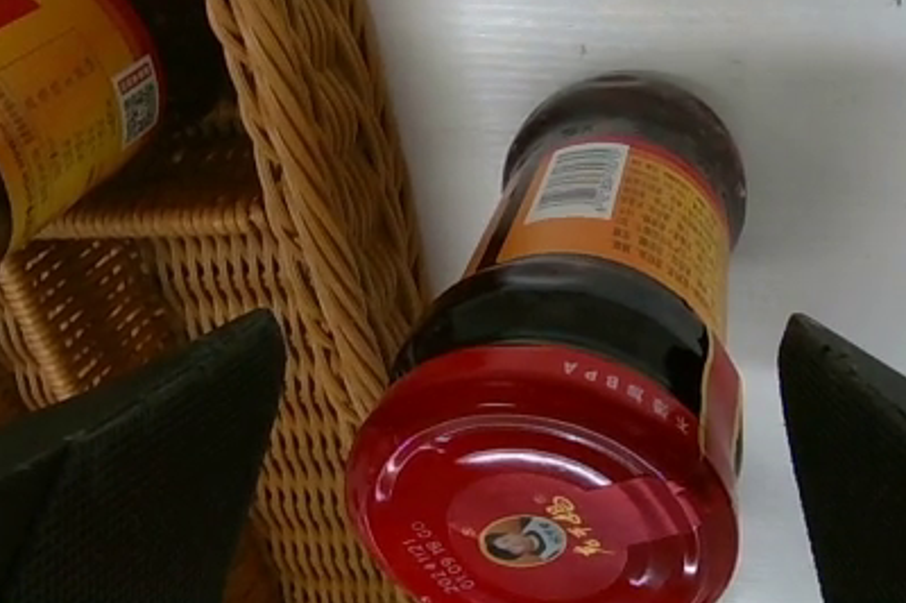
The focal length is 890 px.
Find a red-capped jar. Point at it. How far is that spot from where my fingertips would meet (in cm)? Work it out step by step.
Where the fingertips would meet: pixel (529, 330), depth ≈ 14.9 cm
Red-capped jar: pixel (544, 465), depth ≈ 13.6 cm
Forward = object depth − fingertip depth = 13.6 − 14.9 = -1.3 cm
Right of the fingertips ≈ 0.3 cm
Down from the fingertips ≈ 1.9 cm
Distance = √(forward² + right² + down²) = √((-1.3)² + 0.3² + 1.9²) = 2.3 cm
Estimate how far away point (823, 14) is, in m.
0.23
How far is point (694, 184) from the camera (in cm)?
20.6
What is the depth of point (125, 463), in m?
0.10
